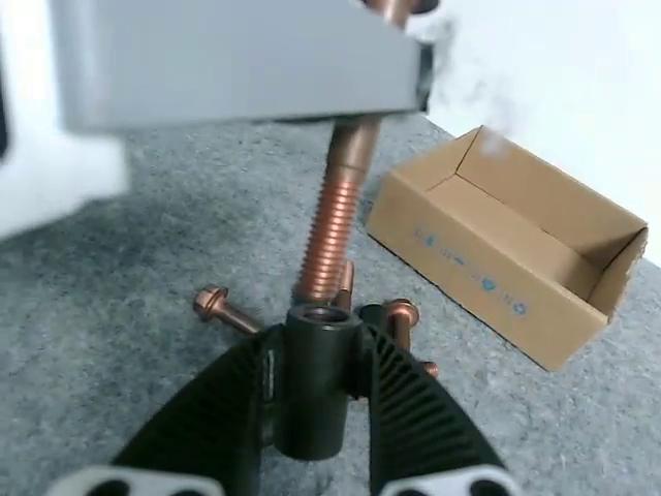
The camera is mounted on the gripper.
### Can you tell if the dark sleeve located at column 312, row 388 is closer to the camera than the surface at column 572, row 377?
Yep

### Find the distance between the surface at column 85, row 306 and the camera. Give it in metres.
Approximately 0.221m.

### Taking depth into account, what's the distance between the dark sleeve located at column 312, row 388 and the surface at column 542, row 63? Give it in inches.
My estimate is 15.8in.

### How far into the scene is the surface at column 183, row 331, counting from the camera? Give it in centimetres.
Maybe 22.7cm.

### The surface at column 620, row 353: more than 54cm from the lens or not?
Nope

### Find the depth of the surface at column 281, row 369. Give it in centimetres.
Depth: 11.8cm.

